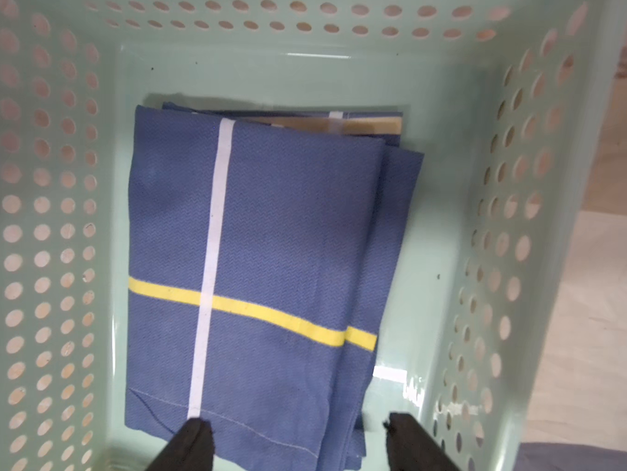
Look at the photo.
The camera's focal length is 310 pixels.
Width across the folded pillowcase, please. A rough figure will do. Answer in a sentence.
My estimate is 16 cm.
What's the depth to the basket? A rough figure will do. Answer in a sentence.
The camera is 18 cm from the basket.
